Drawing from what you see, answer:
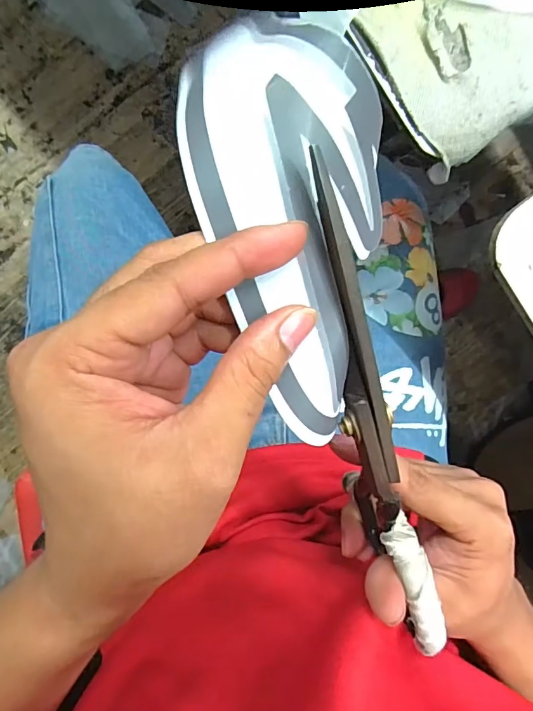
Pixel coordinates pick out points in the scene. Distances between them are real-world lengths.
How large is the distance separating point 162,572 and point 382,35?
0.294 meters

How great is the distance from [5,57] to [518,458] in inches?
55.58

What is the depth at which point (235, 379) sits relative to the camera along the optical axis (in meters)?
0.142

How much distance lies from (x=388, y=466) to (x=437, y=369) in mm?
291

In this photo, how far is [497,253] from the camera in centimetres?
28.7

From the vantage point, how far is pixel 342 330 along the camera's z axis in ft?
0.539

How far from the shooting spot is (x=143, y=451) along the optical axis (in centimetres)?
13.0

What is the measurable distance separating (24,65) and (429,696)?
120.4 cm

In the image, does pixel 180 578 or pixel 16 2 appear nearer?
pixel 180 578

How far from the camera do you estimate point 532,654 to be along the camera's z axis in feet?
0.844

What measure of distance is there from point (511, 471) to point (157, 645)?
1.023 meters

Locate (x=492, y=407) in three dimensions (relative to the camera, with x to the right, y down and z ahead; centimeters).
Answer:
(58.0, 13.3, 116.5)

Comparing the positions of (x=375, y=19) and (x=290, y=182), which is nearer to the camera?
(x=290, y=182)

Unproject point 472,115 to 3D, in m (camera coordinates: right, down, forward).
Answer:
(0.124, -0.145, 0.273)

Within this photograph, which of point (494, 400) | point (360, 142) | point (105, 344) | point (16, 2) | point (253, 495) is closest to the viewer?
point (105, 344)

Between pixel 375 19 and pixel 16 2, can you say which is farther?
pixel 16 2

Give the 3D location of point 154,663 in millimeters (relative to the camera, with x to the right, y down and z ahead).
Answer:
(-66, 181, 266)

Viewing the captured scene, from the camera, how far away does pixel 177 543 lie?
13.4 centimetres

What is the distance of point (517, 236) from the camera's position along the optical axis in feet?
0.937

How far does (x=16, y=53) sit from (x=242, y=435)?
1144 mm

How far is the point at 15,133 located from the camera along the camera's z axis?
95.2cm

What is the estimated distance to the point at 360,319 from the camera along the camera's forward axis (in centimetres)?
15.7

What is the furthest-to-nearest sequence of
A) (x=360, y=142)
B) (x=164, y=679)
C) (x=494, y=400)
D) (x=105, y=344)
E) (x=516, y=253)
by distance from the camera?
1. (x=494, y=400)
2. (x=516, y=253)
3. (x=164, y=679)
4. (x=360, y=142)
5. (x=105, y=344)
